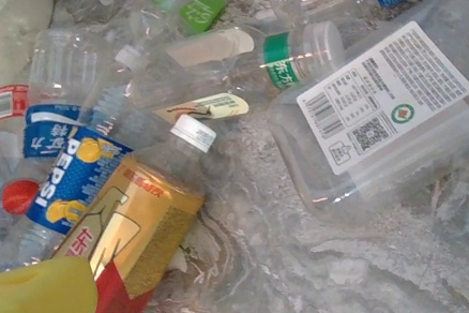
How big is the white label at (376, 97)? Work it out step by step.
Actual size ≈ 8.3 cm
Edge pixels: (315, 135), (443, 56)
Size in pixels = sqrt((443 - 315)^2 + (135 - 56)^2) = 150 px
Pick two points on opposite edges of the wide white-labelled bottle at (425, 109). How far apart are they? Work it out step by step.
Actual size ≈ 9.1 cm
Edge pixels: (379, 31), (459, 165)
Size in pixels = sqrt((459 - 379)^2 + (165 - 31)^2) = 156 px
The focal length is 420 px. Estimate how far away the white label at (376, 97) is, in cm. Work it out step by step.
Distance from the camera = focal length * actual size / size in pixels = 420 * 8.3 / 150 = 23.2 cm
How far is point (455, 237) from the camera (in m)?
0.233
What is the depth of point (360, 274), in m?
0.246
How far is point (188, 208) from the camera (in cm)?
28.6
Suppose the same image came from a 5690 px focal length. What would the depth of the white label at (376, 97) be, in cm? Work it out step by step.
Distance from the camera = focal length * actual size / size in pixels = 5690 * 8.3 / 150 = 314.8 cm
